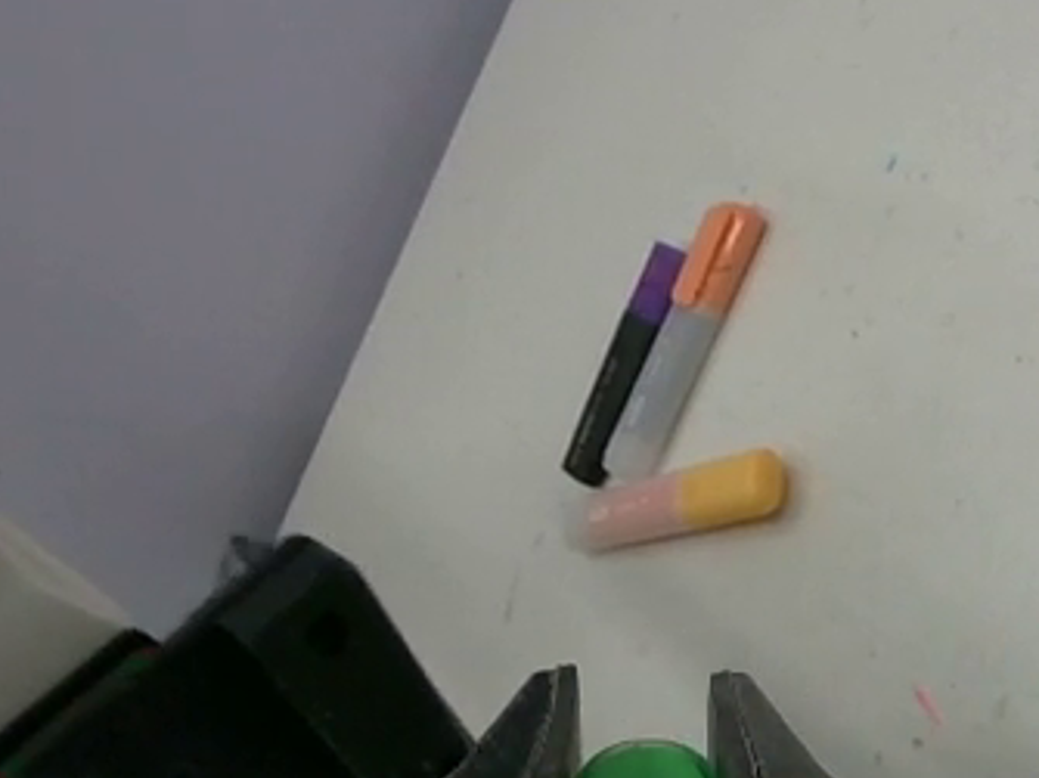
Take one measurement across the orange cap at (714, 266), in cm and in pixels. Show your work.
Real size ≈ 4.4 cm
Edge pixels: (695, 308), (744, 204)
Size in pixels = √((744 - 695)² + (308 - 204)²) = 115 px
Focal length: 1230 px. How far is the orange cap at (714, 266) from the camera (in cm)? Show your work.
Distance = focal length × real size / size in pixels = 1230 × 4.4 / 115 = 47.1 cm
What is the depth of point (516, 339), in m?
0.600
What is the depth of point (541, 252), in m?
0.604
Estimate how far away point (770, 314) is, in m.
0.463
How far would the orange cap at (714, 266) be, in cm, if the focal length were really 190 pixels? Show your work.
Distance = focal length × real size / size in pixels = 190 × 4.4 / 115 = 7.3 cm
